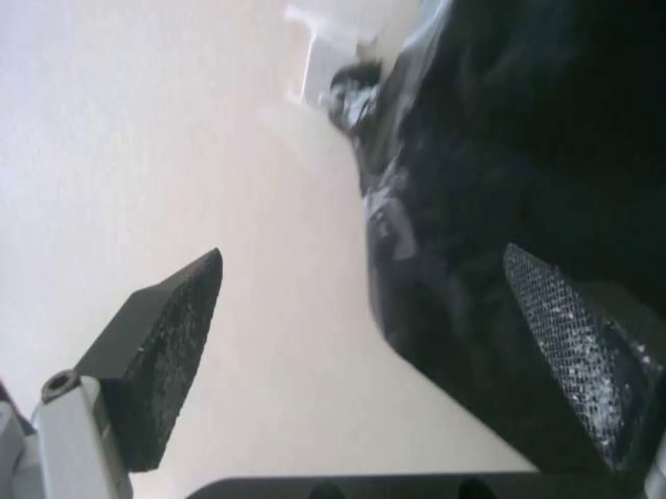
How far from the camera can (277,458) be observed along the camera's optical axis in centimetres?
50.3

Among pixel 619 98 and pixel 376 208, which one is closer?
pixel 619 98

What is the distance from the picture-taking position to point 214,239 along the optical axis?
1.405 feet

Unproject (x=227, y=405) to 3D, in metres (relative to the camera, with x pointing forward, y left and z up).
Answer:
(0.498, 0.159, -0.174)

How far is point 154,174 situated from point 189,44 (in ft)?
0.48

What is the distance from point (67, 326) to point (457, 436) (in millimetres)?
652

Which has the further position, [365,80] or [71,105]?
[71,105]

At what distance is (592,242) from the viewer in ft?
0.69

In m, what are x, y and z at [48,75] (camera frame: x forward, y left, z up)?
(0.441, 0.380, 0.173)

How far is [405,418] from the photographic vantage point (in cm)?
39.7

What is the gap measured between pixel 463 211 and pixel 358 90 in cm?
10.6

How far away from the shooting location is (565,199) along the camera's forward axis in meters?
0.21

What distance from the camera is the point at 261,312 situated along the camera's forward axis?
16.91 inches

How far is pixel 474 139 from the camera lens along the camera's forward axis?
22.2 centimetres

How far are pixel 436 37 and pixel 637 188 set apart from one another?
0.444 ft

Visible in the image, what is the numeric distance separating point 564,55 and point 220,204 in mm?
349

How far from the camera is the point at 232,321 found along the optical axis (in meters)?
0.45

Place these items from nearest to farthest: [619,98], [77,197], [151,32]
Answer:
[619,98] < [151,32] < [77,197]

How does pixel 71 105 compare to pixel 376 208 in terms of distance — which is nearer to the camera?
pixel 376 208

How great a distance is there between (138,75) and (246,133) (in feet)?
0.48

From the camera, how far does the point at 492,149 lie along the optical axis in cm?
22.1

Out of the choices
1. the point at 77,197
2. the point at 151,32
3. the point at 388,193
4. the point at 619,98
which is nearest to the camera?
the point at 619,98

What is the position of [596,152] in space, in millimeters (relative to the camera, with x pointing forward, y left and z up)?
(197, -154, 43)
